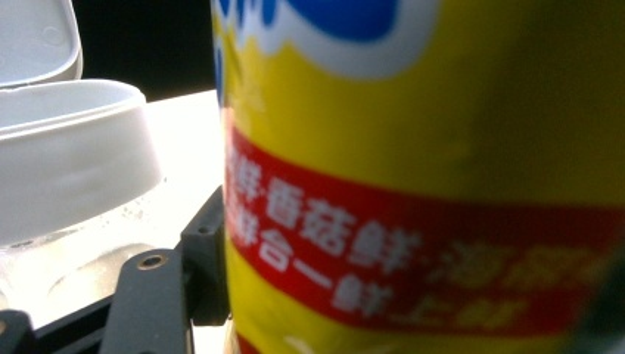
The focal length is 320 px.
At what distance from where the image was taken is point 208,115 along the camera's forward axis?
44.1 centimetres

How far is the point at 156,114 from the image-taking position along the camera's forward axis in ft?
1.468

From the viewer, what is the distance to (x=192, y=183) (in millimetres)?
273

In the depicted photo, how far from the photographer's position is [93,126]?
0.110m

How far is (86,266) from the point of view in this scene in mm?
127

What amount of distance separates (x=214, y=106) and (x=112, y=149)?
0.381 m

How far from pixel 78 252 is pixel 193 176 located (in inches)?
6.54

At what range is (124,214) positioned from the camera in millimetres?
133

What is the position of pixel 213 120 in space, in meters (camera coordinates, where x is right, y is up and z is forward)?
(-0.131, 0.075, 0.425)

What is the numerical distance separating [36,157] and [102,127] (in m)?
0.021

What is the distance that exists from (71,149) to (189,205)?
0.463 feet

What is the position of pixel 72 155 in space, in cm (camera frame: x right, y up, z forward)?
(-8.1, 0.7, 10.8)

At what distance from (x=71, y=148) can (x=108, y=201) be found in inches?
0.95

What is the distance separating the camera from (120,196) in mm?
124

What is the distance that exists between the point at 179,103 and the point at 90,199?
417 mm

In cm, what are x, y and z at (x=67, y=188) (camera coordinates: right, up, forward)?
(-8.5, -0.4, 11.0)

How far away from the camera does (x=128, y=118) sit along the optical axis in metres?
0.122

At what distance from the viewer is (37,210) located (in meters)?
0.107
